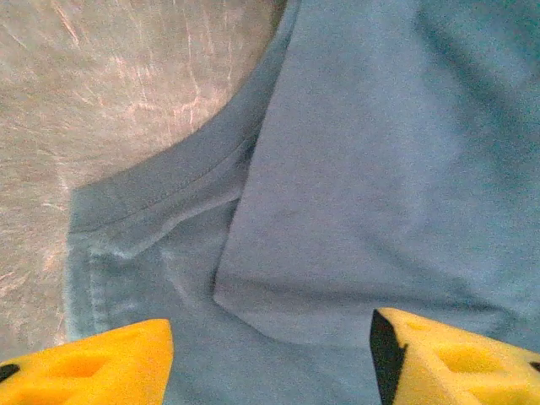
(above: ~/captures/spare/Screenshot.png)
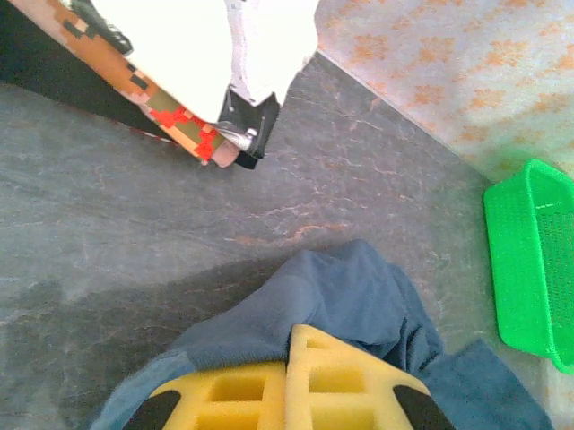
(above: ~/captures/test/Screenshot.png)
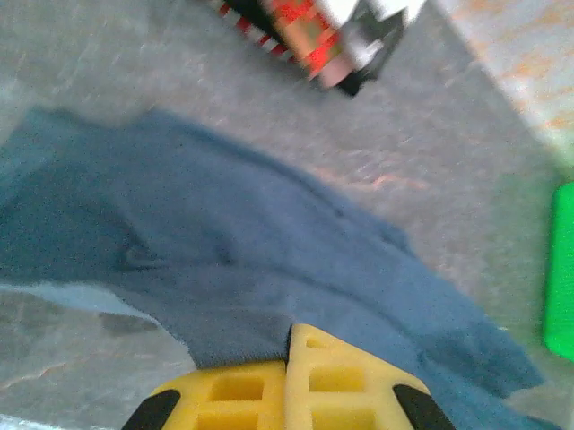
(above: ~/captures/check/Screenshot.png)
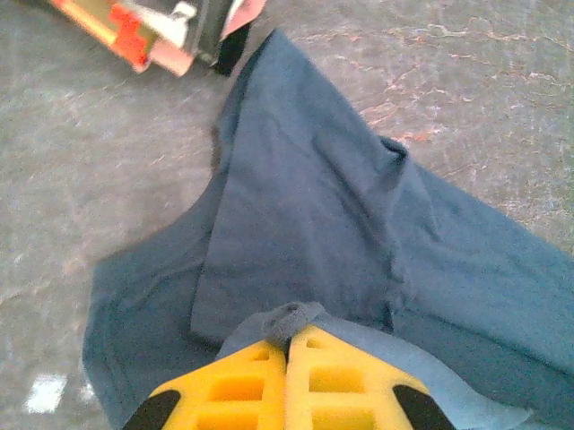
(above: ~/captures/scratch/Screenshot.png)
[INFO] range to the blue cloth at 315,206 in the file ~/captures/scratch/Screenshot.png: 29.5 cm.
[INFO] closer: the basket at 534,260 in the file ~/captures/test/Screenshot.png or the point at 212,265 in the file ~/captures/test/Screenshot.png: The point at 212,265 in the file ~/captures/test/Screenshot.png.
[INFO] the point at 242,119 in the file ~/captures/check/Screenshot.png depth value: 31.1 cm.
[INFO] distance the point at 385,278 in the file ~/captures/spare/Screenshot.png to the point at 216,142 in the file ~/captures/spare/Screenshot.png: 11.9 cm.
